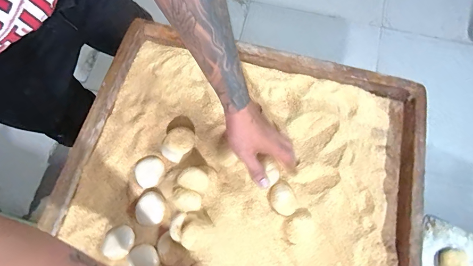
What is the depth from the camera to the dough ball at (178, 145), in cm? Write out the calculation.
Opposite edges: (191, 130), (164, 157)
Real size parallel to the image plane ≈ 6.9 cm
Size in pixels = √((191 - 164)² + (157 - 130)²) = 38 px
Focal length ≈ 310 px
Depth = focal length × real size / size in pixels = 310 × 6.9 / 38 = 56.3 cm
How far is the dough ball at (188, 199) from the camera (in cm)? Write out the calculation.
Opposite edges: (172, 199), (202, 199)
Real size parallel to the image plane ≈ 4.8 cm
Size in pixels = 202 - 172 = 30 px
Depth = focal length × real size / size in pixels = 310 × 4.8 / 30 = 49.6 cm
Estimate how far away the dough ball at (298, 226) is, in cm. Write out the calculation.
Opposite edges: (298, 209), (298, 244)
Real size parallel to the image plane ≈ 5.8 cm
Size in pixels = 244 - 209 = 35 px
Depth = focal length × real size / size in pixels = 310 × 5.8 / 35 = 51.4 cm
